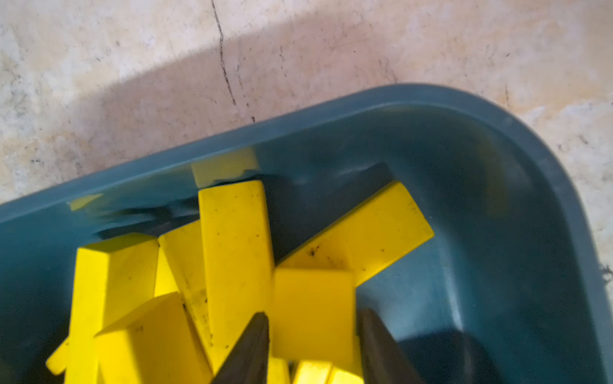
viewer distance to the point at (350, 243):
0.12 m
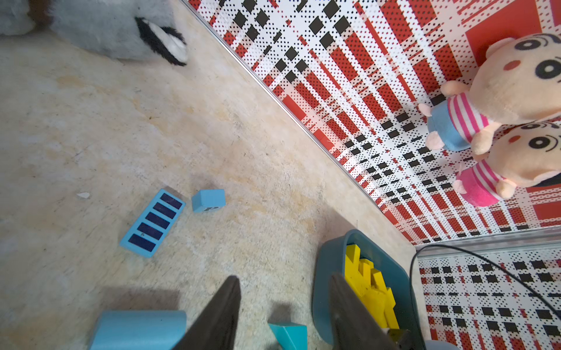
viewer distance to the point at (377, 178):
0.60 m
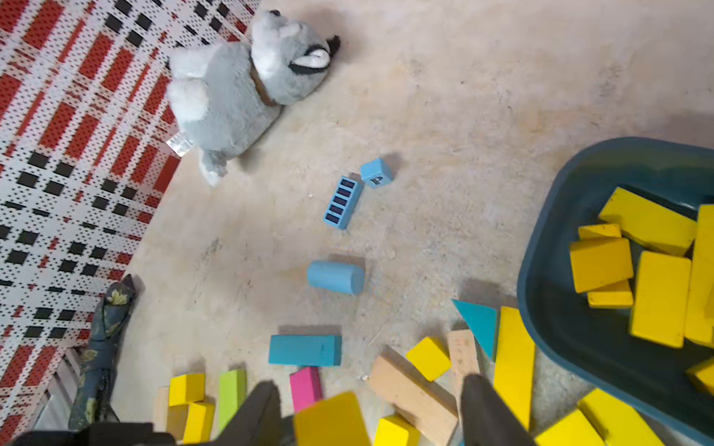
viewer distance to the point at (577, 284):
0.27 m
